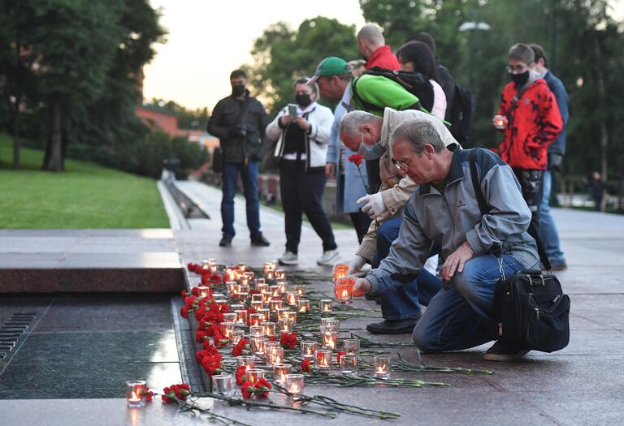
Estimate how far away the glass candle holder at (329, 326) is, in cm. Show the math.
Edge pixels: (320, 326), (339, 326)
Actual span ≈ 10.4 cm
Span in pixels = 339 - 320 = 19 px
Focal length ≈ 950 px
Distance = focal length × actual span / span in pixels = 950 × 10.4 / 19 = 520.0 cm
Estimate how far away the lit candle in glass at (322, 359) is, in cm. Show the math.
Edge pixels: (323, 348), (323, 369)
Actual span ≈ 9.5 cm
Span in pixels = 369 - 348 = 21 px
Distance = focal length × actual span / span in pixels = 950 × 9.5 / 21 = 429.8 cm
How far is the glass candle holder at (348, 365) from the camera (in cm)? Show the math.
Edge pixels: (348, 353), (348, 375)
Actual span ≈ 9.5 cm
Span in pixels = 375 - 353 = 22 px
Distance = focal length × actual span / span in pixels = 950 × 9.5 / 22 = 410.2 cm
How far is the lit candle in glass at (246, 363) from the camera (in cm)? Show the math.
Edge pixels: (236, 362), (255, 362)
Actual span ≈ 8.3 cm
Span in pixels = 255 - 236 = 19 px
Distance = focal length × actual span / span in pixels = 950 × 8.3 / 19 = 415.0 cm
